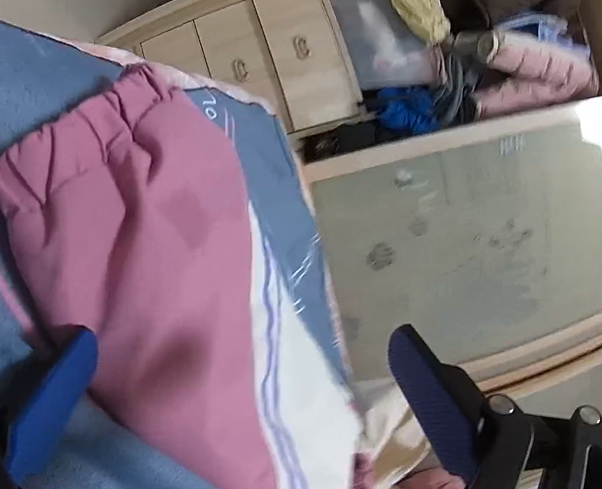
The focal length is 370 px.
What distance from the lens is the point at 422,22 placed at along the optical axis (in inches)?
33.79

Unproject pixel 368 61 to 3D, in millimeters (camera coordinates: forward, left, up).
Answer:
(961, -213, 523)

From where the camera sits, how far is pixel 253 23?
0.93 meters

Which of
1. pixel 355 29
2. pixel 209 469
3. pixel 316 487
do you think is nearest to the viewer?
pixel 209 469

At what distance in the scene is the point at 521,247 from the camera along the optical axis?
3.375 feet

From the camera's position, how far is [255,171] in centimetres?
43.6

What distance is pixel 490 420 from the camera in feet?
0.23

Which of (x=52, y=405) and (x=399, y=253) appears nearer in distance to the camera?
(x=52, y=405)

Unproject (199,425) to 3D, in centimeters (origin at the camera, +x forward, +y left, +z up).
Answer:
(12.1, 3.6, -6.9)

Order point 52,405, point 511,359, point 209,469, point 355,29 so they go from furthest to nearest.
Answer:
1. point 511,359
2. point 355,29
3. point 209,469
4. point 52,405

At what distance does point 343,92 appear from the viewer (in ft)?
3.21

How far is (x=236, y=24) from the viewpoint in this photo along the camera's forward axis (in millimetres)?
928

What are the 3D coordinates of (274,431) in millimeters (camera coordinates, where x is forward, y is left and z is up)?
(202, 12, -114)

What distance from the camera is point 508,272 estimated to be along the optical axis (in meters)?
1.06

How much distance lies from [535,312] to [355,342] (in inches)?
26.51

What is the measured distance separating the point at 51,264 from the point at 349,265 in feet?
3.37

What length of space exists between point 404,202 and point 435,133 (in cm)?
21.5

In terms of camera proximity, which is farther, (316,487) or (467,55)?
(467,55)

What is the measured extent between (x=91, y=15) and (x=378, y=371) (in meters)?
1.58

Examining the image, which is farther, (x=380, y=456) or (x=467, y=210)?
(x=467, y=210)

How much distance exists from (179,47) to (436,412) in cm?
115.5

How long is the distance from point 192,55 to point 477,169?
0.91 m

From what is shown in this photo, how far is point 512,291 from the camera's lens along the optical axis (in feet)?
3.54
